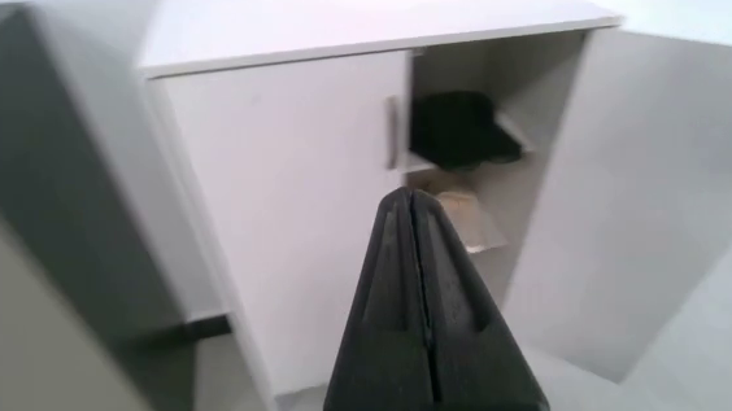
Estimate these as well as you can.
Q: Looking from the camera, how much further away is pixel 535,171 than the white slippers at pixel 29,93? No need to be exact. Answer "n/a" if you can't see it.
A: n/a
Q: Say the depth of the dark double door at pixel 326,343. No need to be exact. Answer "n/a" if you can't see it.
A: n/a
Q: In three-dimensional space, how far apart are pixel 261,374 and pixel 614,283? No need to be exact.
A: about 0.59 m
Q: Give the pixel coordinates of a black cap. Answer "n/a" if you can't see it.
A: 461,129
Q: Do you think pixel 200,49 or pixel 578,305 is closer to the camera?
A: pixel 200,49
